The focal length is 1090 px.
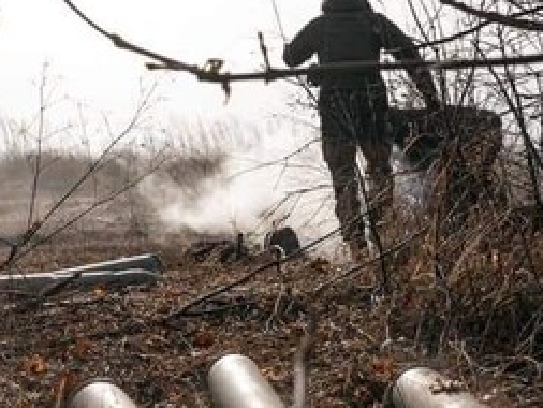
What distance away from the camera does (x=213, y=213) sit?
12887 mm

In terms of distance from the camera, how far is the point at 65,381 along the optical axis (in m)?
3.63

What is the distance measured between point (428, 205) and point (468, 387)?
129cm

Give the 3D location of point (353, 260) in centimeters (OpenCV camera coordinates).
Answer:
(36, 25, 487)

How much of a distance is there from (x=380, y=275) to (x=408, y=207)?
1.34 ft

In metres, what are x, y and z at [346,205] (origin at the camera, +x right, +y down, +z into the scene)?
(0.36, 0.00, 5.18)

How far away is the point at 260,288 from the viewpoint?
4.79 meters

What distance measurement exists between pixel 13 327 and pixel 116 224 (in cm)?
824

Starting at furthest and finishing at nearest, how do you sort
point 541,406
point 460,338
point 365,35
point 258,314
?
point 365,35, point 258,314, point 460,338, point 541,406

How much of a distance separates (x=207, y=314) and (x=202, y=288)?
702mm

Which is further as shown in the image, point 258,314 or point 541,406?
point 258,314

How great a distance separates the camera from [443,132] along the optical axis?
15.0 feet

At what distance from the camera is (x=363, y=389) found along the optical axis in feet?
11.7

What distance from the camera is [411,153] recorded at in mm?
5090

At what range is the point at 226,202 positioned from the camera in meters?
12.9

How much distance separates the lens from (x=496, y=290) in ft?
12.5

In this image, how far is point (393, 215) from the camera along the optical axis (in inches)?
186

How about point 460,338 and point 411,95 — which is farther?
point 411,95

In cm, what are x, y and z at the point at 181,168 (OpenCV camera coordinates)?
(-111, -45, 1374)

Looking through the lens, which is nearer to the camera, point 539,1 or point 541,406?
point 539,1

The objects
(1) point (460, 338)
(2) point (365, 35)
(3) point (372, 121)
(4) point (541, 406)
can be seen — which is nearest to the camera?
(4) point (541, 406)

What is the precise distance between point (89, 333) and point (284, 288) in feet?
2.67

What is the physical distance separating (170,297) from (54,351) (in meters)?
0.87
